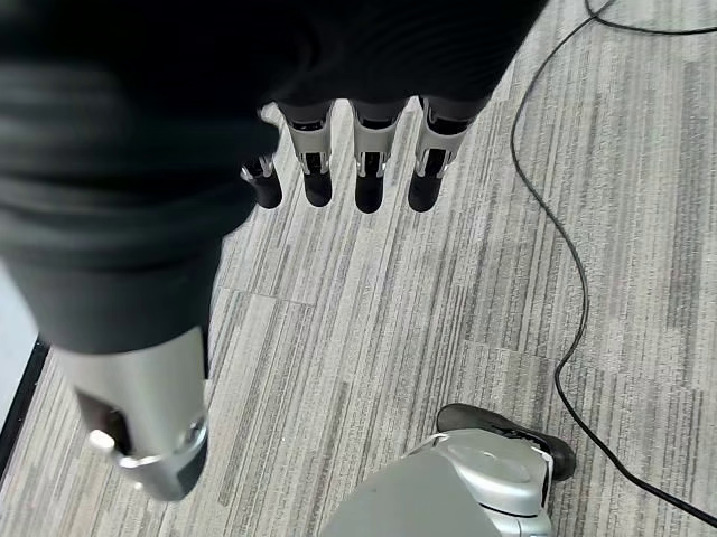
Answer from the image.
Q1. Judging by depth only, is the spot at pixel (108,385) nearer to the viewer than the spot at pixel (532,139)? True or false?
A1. true

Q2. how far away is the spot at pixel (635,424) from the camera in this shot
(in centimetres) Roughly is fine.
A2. approx. 48cm

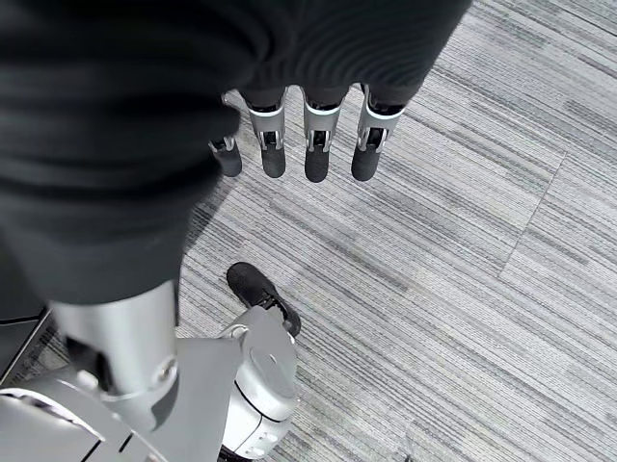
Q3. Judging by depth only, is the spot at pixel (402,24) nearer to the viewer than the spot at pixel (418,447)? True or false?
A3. true

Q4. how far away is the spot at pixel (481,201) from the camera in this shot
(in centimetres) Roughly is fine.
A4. approx. 61cm

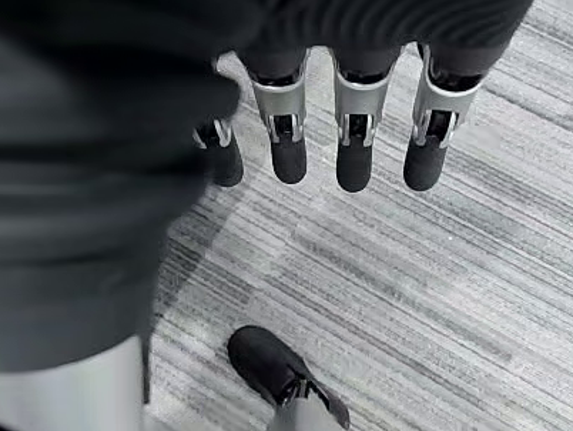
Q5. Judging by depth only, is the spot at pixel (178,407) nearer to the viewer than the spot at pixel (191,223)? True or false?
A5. true

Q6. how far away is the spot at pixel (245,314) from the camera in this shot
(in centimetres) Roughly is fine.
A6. approx. 59cm

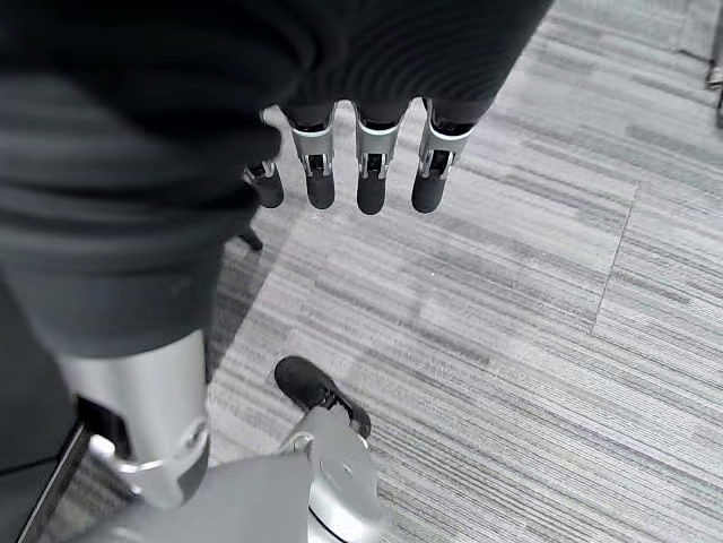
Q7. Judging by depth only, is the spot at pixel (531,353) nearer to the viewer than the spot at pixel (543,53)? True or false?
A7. true

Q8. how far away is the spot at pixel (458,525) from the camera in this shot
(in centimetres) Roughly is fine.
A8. approx. 54cm

